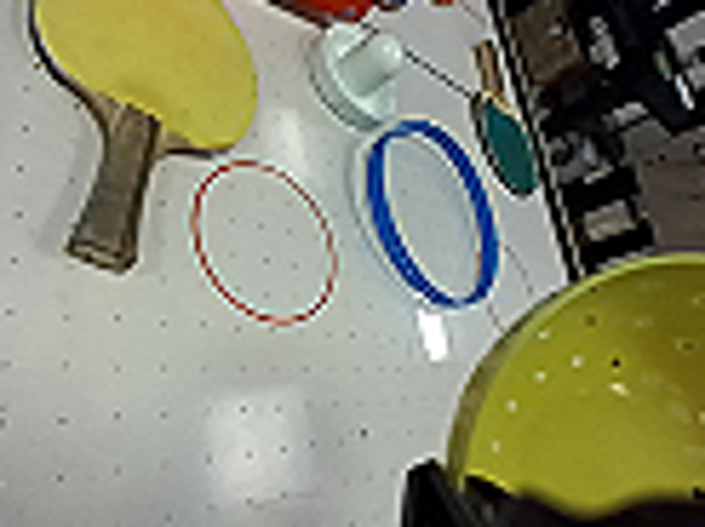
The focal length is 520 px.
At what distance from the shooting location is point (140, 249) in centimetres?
30.8

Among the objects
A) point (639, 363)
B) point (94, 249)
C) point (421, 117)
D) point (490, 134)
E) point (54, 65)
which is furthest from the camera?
point (490, 134)

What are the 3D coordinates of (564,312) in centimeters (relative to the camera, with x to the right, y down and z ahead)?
(7.7, 1.8, 18.8)

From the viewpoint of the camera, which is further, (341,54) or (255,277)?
(341,54)

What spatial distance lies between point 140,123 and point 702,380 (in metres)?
0.312

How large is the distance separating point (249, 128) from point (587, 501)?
13.11 inches

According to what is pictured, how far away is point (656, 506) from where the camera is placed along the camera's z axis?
3.95 inches

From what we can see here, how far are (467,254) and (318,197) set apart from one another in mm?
218

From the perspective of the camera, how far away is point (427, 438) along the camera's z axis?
43.0 centimetres

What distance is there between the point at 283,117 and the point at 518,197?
0.418 m

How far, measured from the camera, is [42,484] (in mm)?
237

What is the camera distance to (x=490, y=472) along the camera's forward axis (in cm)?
18.7

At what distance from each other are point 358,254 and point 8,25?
282 mm

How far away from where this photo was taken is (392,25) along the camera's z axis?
0.649m

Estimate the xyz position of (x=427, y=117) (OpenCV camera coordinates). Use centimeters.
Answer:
(9.0, -17.7, 62.8)

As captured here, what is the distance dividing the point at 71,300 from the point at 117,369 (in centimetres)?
4.3

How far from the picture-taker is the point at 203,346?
1.037 ft

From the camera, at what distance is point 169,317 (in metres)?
0.307

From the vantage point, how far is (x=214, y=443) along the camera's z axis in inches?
11.83

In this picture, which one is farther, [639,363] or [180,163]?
[180,163]

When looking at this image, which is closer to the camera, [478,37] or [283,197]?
[283,197]

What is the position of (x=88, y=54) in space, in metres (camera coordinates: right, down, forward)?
(-0.158, -0.126, 0.313)

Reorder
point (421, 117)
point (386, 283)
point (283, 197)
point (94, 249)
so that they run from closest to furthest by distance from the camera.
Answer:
point (94, 249) < point (283, 197) < point (386, 283) < point (421, 117)
